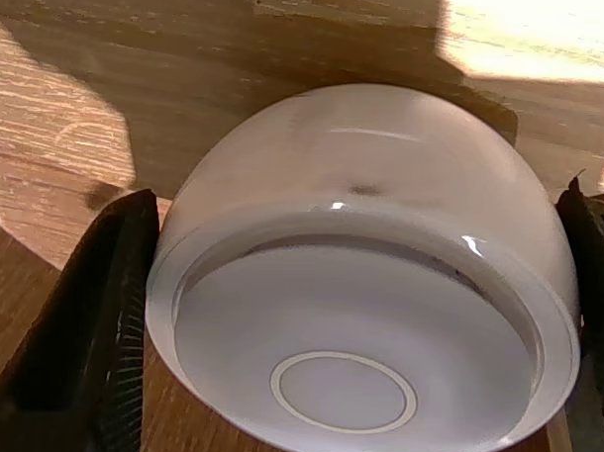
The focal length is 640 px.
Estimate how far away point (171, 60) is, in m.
0.142
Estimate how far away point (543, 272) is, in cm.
8.8
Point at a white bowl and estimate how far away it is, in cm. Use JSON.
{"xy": [303, 210], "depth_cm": 8.6}
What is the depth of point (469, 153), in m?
0.095
